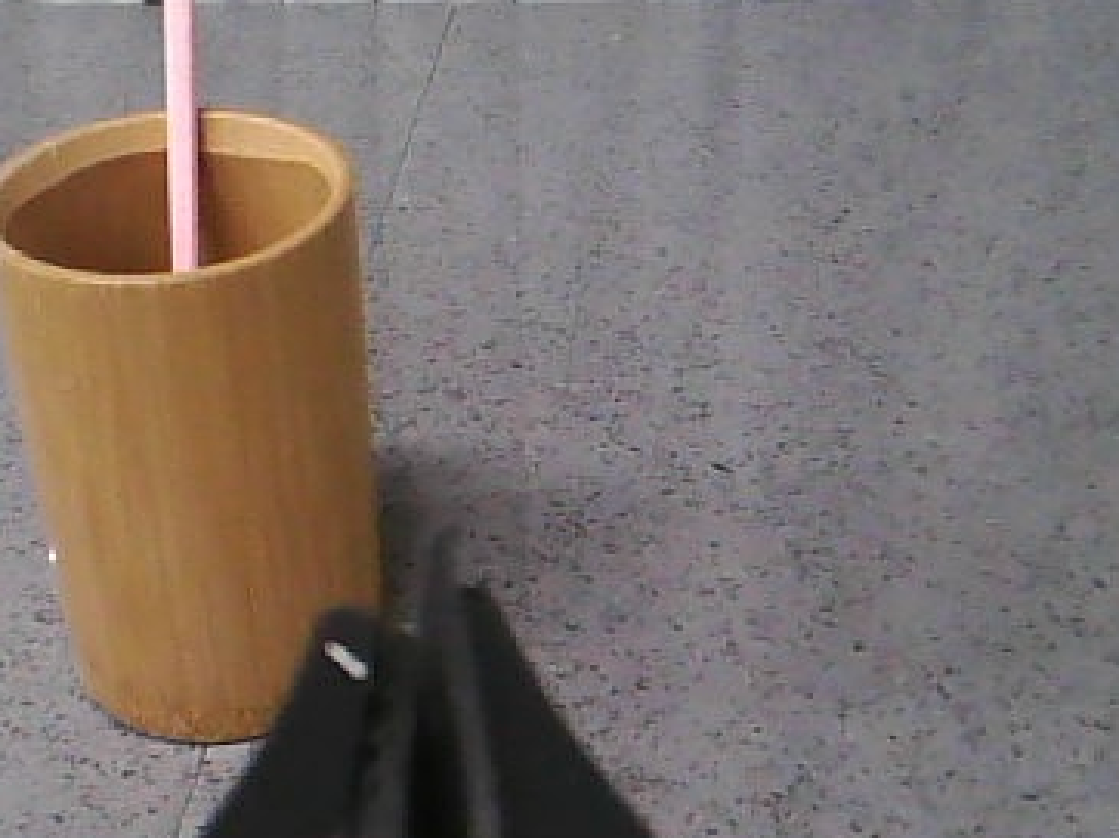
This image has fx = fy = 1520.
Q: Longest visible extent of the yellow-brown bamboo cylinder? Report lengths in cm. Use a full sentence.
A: The longest visible dimension of the yellow-brown bamboo cylinder is 14.8 centimetres.
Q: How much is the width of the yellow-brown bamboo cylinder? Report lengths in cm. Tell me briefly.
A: In reality, the yellow-brown bamboo cylinder is 7.6 centimetres wide.
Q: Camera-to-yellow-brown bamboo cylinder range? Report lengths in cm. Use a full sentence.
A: The z-distance from the camera to the yellow-brown bamboo cylinder is 31.4 centimetres.
